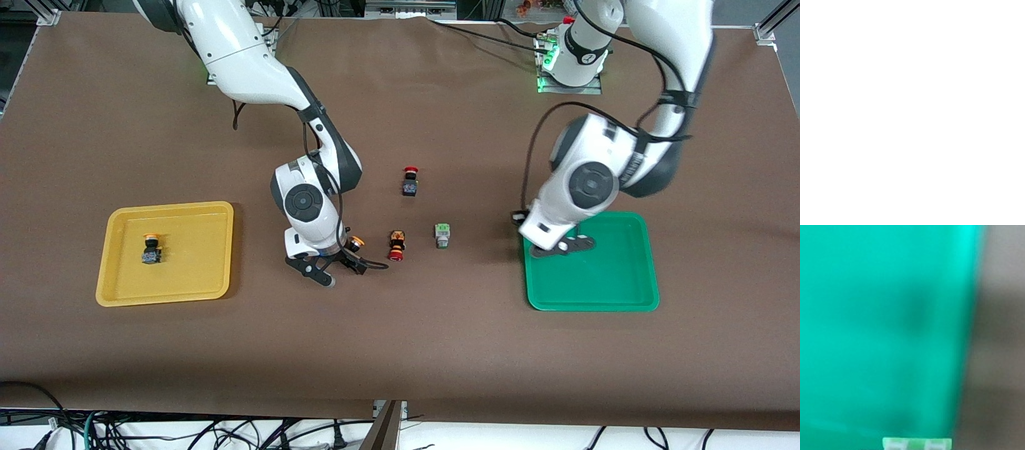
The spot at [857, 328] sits 0.292 meters from the camera.
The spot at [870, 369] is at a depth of 0.298 meters.
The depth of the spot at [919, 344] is 0.287 meters.
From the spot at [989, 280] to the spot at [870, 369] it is 0.101 meters.
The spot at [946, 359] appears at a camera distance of 0.256 meters.
